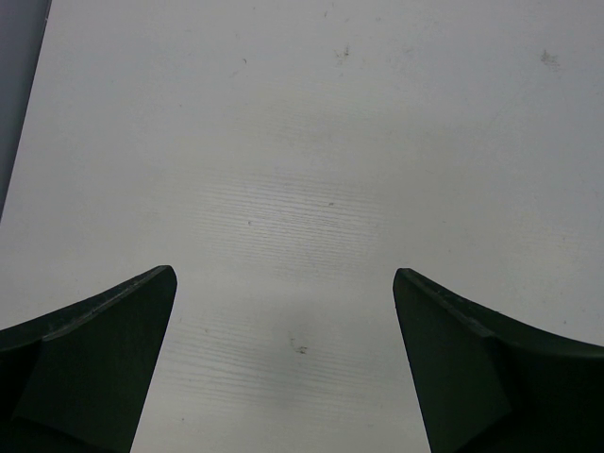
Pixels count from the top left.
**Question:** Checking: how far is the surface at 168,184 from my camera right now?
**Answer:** Roughly 32.6 cm

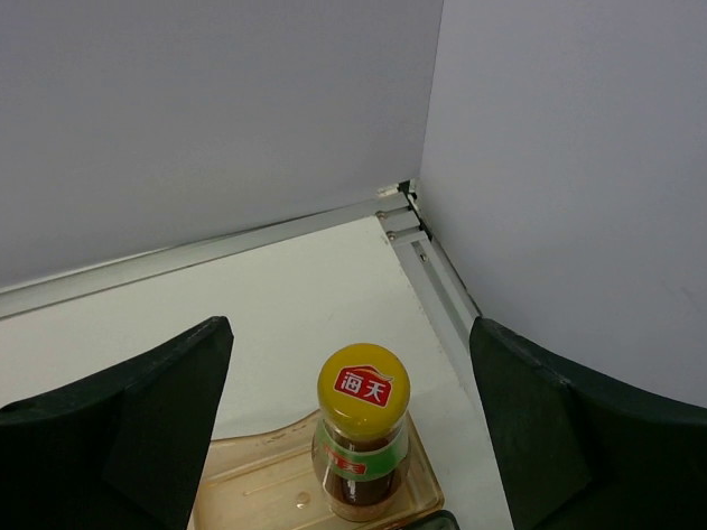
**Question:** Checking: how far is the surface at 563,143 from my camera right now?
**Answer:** Roughly 27.2 cm

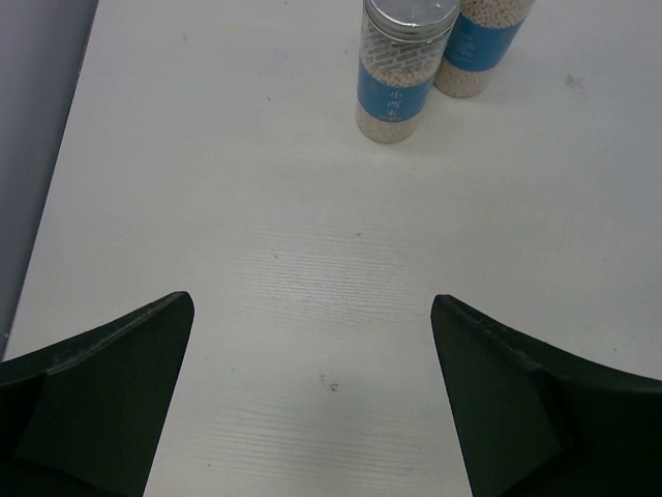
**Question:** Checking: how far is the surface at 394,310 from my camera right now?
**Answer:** Roughly 33.6 cm

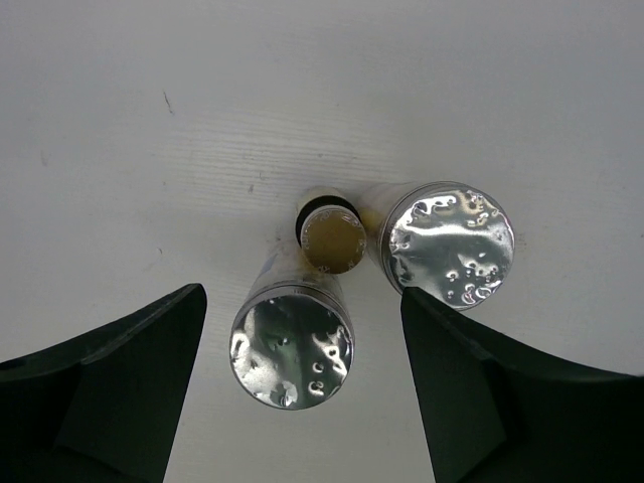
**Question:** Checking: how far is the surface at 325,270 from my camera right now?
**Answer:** Roughly 16.7 cm

